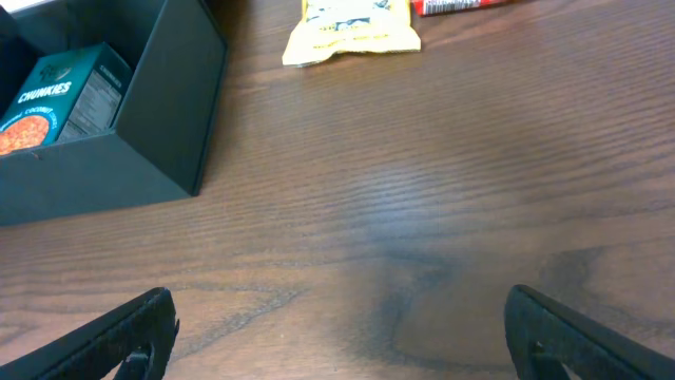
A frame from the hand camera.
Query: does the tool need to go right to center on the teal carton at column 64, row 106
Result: no
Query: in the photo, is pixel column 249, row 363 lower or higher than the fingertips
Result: lower
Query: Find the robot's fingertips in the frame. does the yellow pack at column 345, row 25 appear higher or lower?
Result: higher
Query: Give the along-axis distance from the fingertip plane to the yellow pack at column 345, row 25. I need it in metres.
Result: approx. 0.234 m
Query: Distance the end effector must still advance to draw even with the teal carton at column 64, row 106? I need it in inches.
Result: approx. 8.4 in
